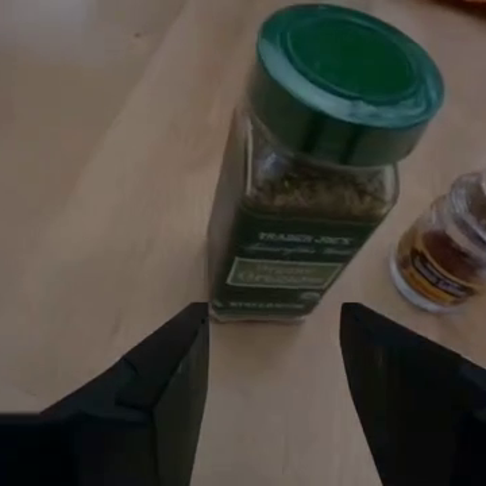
L/R offset to the green-lidded jar seen at (343, 99) from the tips?
-> Right: 1.0 cm
Gripper frame: the green-lidded jar seen at (343, 99)'s up/down offset from the tool axis?
[A] up: 5.4 cm
[B] down: 5.4 cm
-> [A] up: 5.4 cm
